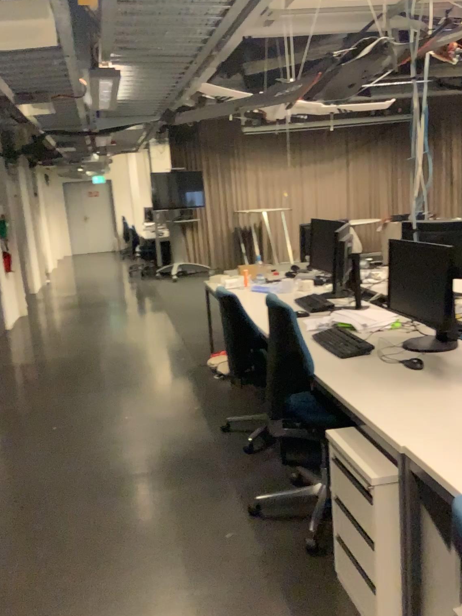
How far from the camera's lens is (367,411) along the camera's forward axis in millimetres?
2297

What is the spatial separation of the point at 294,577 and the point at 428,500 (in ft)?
3.11

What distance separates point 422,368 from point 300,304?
5.08 feet

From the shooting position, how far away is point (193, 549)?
2805 millimetres

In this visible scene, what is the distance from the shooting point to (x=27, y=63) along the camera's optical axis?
2775 mm

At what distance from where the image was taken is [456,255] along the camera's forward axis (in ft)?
9.03

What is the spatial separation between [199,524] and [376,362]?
1.11m

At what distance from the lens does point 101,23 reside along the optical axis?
235 centimetres

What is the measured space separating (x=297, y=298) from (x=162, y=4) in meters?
2.53

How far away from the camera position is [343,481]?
2336 millimetres

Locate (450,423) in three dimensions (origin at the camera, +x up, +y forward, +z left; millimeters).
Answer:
(-378, 2134, -713)

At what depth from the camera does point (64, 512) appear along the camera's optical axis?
3.22 metres

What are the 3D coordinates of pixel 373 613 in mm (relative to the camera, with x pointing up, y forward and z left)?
(-1042, 2206, -487)

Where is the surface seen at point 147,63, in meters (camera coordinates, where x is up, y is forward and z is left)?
(1.19, 3.23, 0.41)

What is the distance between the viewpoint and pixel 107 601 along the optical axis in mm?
2470

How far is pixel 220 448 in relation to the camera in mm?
3919

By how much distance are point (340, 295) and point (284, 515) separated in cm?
195
